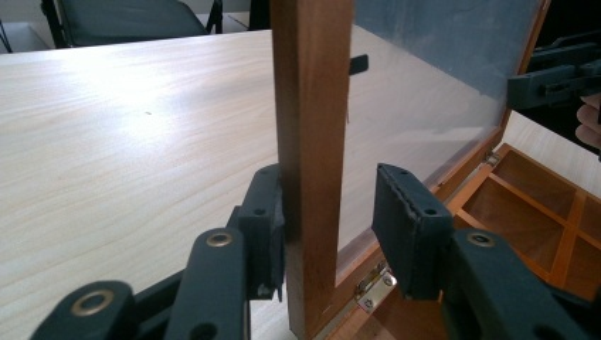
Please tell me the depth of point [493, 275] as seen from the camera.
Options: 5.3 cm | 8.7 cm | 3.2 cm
5.3 cm
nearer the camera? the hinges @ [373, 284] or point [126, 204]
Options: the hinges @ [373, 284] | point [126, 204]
the hinges @ [373, 284]
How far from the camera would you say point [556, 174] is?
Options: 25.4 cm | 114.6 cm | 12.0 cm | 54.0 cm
25.4 cm
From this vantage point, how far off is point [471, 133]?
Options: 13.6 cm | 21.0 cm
21.0 cm
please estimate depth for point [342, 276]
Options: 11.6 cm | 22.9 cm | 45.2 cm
11.6 cm
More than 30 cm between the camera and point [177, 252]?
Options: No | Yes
No
